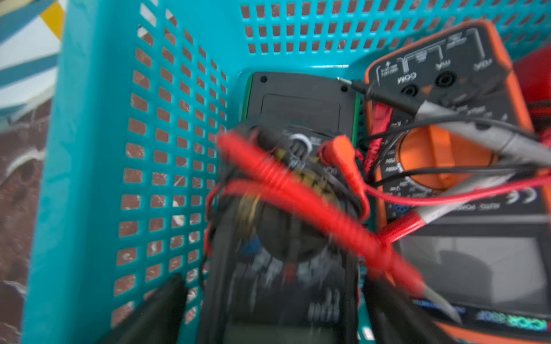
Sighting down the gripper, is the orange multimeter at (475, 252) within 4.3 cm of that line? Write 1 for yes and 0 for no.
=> 0
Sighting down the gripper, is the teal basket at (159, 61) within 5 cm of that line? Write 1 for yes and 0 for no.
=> 0
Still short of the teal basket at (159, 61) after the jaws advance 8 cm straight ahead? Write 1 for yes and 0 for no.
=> 0
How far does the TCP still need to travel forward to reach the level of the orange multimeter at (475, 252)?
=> 11 mm.
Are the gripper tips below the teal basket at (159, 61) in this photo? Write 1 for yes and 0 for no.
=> 1.
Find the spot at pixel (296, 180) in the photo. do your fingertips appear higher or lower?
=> Lower.
